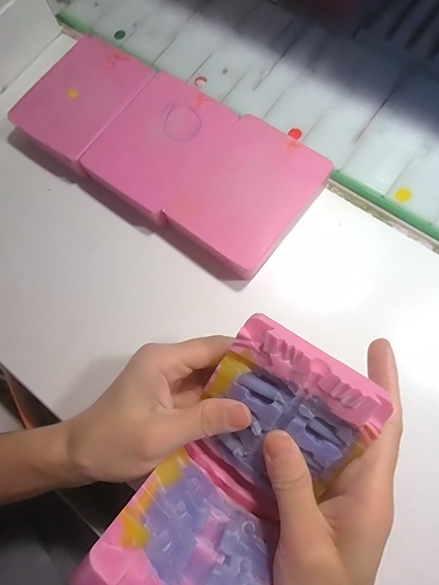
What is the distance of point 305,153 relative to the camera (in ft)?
0.823

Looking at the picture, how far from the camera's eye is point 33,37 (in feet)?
1.023

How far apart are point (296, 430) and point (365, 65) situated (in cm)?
29.6

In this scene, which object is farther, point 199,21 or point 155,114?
point 199,21

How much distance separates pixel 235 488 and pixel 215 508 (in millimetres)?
18

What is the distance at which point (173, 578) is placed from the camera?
0.455 ft

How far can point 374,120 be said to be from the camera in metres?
0.272

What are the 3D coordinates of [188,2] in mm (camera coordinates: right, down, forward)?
(-29, -268, 319)

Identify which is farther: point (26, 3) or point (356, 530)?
point (26, 3)

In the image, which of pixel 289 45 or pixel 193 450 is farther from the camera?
pixel 289 45

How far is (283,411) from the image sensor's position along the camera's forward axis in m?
0.174

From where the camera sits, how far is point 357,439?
166mm

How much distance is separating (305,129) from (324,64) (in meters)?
0.066

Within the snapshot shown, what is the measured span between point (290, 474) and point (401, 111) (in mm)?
276

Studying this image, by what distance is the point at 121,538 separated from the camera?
5.52 inches

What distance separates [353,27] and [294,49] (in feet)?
0.188

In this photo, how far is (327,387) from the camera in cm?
16.0

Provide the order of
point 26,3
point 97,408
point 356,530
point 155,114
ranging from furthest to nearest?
point 26,3, point 155,114, point 97,408, point 356,530

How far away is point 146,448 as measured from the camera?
170 millimetres

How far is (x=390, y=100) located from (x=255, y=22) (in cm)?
14.1

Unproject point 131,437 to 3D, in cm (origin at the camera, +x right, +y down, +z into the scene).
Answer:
(-4.4, 7.2, 17.1)

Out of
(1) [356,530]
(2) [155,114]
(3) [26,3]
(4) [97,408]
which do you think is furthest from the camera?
(3) [26,3]

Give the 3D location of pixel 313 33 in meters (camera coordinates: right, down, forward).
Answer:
(0.082, -0.225, 0.301)
